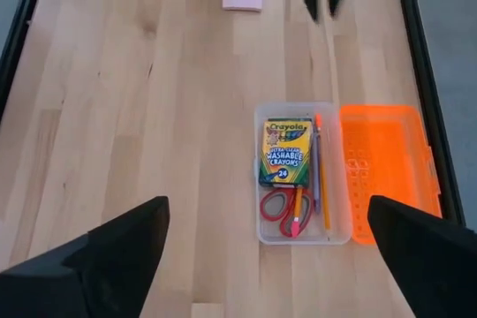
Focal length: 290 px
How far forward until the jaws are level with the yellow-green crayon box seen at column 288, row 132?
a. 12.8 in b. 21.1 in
a. 12.8 in
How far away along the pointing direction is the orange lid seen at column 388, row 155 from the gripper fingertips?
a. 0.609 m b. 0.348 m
b. 0.348 m
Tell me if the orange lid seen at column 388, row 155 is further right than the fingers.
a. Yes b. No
a. Yes
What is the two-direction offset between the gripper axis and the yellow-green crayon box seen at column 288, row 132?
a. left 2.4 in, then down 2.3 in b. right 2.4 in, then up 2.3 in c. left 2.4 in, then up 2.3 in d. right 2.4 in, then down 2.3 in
d. right 2.4 in, then down 2.3 in
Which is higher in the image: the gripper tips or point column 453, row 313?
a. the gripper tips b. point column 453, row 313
a. the gripper tips
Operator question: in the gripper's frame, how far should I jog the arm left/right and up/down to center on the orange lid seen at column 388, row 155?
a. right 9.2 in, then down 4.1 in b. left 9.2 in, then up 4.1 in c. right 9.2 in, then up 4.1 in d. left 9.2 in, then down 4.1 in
a. right 9.2 in, then down 4.1 in
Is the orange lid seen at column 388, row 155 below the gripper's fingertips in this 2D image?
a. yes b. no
b. no
